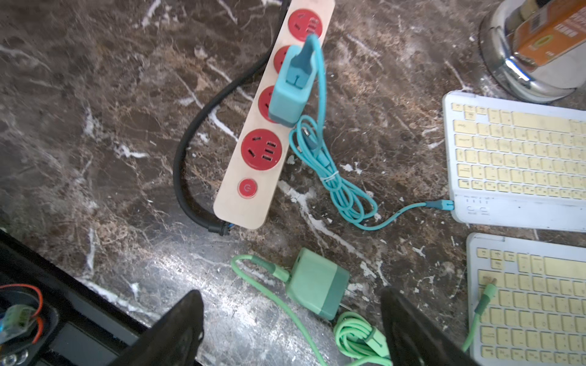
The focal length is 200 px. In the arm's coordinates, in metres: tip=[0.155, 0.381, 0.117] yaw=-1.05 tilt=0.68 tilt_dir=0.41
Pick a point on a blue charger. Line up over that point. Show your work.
Blue charger: pixel (290, 94)
Where the gripper would land: (282, 261)
Gap right in the image ≈ 0.000 m
Gap up in the image ≈ 0.117 m
Image right, in the arm's axes = (cos(yaw), sin(yaw)) = (cos(-1.05), sin(-1.05)) = (0.498, -0.867)
Image up, in the arm's axes = (-sin(yaw), cos(yaw)) = (0.867, 0.498)
Move = gap right * image right + gap up * image up = 0.000 * (0.498, -0.867) + 0.117 * (0.867, 0.498) = (0.101, 0.058) m
Goal = tip + move = (0.155, 0.381) + (0.101, 0.058) = (0.256, 0.439) m
Length of the move = sqrt(0.101^2 + 0.058^2) = 0.116 m
Lined up before the move (within 0.02 m)? 0.116 >= 0.02, so no
